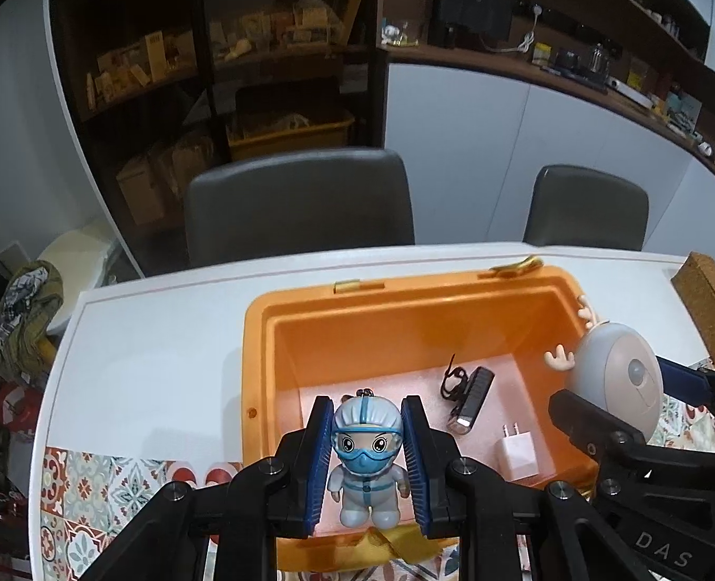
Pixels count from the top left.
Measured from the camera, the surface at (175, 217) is 96.2 cm away.
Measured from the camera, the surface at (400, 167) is 49.7 cm away.
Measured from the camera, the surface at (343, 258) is 48.0 cm away.
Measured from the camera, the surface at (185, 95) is 99.1 cm away.
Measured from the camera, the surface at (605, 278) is 47.1 cm away.
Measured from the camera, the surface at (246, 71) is 96.1 cm away.
